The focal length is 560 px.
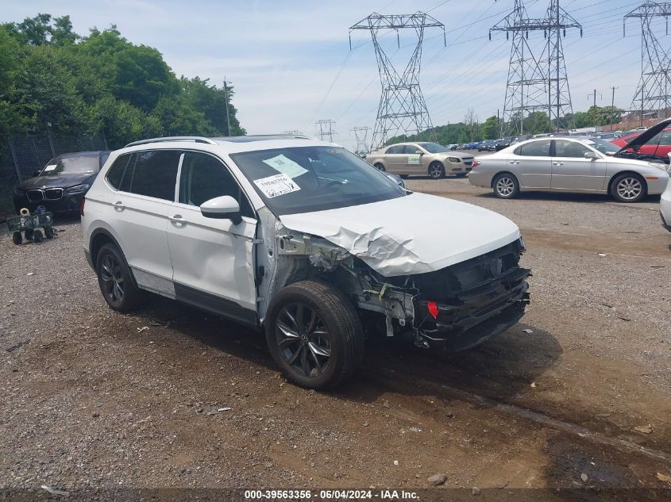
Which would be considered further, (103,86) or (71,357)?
(103,86)

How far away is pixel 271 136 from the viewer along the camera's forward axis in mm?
5723

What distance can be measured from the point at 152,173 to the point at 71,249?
5514 millimetres

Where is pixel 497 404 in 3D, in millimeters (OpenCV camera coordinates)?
(1160, 1103, 4008)

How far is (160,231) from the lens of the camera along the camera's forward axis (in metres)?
5.30

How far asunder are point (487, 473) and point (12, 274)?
7.85 meters

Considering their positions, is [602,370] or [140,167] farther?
[140,167]

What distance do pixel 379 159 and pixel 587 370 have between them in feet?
61.6

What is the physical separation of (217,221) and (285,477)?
223cm

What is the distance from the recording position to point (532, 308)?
19.6ft

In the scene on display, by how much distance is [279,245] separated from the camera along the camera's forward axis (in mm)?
4309

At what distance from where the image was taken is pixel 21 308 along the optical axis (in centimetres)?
665

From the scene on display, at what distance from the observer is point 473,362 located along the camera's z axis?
4.72 m

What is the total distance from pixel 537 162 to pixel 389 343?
10466 mm

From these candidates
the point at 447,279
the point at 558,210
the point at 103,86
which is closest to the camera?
the point at 447,279

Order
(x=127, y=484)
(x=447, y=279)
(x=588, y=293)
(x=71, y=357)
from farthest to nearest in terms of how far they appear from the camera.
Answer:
(x=588, y=293)
(x=71, y=357)
(x=447, y=279)
(x=127, y=484)

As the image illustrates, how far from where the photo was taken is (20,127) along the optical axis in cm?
1820

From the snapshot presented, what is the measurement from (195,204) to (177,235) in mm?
336

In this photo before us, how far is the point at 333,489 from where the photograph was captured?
10.2ft

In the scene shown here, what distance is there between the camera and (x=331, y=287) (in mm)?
4121

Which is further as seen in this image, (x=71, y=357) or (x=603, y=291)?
(x=603, y=291)

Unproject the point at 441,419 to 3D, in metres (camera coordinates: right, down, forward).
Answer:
(0.73, 1.15, 3.83)

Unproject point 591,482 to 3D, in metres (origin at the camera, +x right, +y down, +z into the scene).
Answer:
(1.41, 1.28, 3.09)
